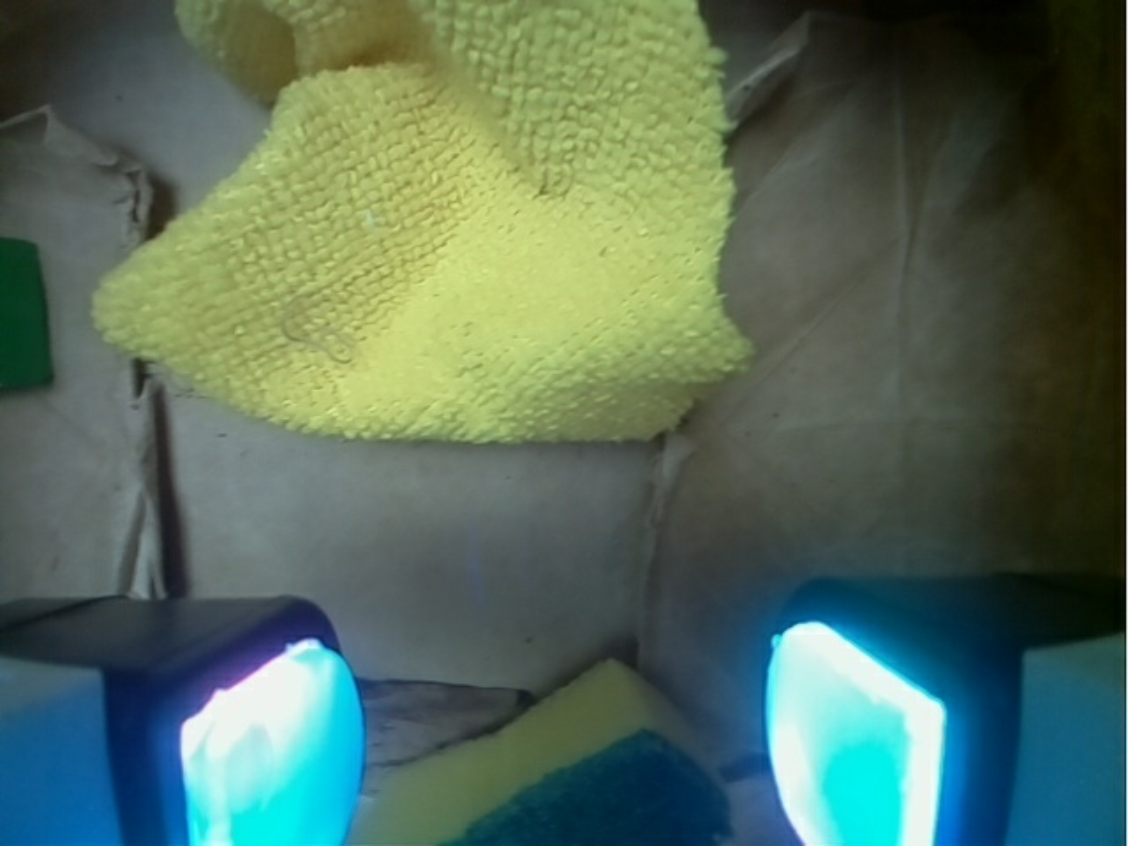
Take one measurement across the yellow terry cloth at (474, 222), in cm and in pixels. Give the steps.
Physical size: about 7.6 cm
Endpoints: (175, 222), (730, 222)
Apparent size = 730 - 175 = 555 px
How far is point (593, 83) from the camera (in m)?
0.073
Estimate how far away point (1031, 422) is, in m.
0.103
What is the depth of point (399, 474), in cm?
12.3
